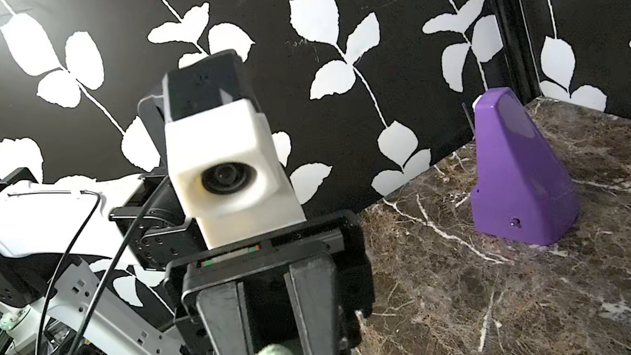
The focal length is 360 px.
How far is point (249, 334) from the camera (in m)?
0.14
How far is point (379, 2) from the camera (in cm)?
64.4
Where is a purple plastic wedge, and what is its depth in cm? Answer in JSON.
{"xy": [523, 194], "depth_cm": 46.0}
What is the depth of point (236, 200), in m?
0.12
